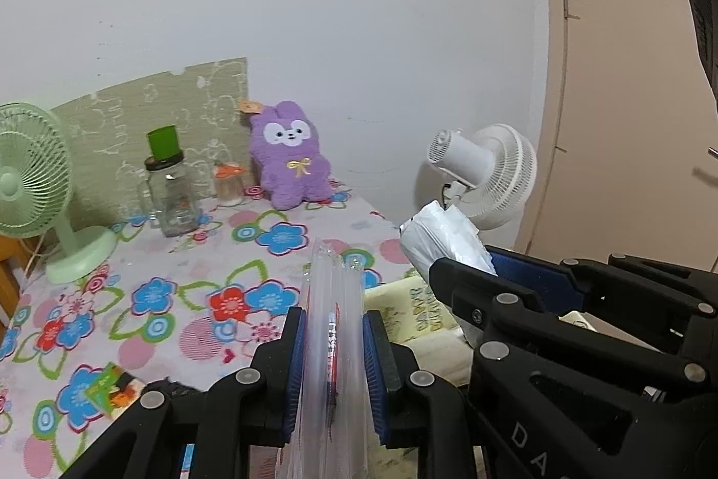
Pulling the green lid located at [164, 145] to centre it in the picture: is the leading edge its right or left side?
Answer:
Right
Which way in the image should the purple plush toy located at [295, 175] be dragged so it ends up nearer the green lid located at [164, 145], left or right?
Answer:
Left
